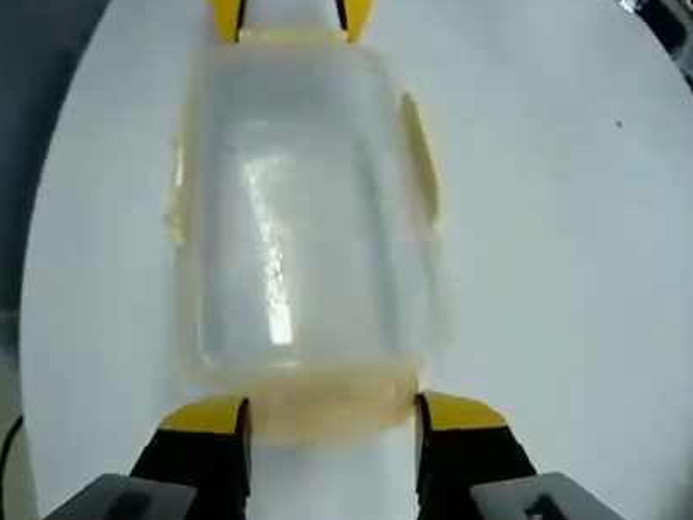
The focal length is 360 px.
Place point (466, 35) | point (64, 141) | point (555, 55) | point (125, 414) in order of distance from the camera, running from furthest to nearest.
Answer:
point (555, 55) → point (466, 35) → point (64, 141) → point (125, 414)

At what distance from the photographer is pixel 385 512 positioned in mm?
180

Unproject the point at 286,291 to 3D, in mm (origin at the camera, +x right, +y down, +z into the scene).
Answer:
(-30, 16, 183)

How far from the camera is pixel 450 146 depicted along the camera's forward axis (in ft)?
0.856

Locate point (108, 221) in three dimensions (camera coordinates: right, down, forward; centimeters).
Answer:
(-15.1, -2.1, 19.5)

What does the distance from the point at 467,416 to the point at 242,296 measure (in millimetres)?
125

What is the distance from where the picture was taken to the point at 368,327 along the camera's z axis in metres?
0.185

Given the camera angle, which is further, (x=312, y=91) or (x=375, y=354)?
(x=312, y=91)

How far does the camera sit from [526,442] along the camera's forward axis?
207mm

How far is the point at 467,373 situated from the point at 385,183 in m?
0.134

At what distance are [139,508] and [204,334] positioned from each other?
0.477 feet

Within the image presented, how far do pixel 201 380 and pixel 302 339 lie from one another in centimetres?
6.6

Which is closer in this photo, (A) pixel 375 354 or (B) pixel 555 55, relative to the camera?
(A) pixel 375 354

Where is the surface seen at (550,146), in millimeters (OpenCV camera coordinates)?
(192, -101, 289)

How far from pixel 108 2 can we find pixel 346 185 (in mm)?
341

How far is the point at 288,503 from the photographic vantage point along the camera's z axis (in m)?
0.172

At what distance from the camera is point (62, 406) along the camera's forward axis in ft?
0.517

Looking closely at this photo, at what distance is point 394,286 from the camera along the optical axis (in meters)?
0.218

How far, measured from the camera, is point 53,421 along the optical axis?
153mm

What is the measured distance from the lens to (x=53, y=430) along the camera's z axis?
15.1 cm

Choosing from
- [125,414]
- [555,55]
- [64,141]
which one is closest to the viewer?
[125,414]

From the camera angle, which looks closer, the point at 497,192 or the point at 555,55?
the point at 497,192

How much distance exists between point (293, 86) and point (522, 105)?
219 mm
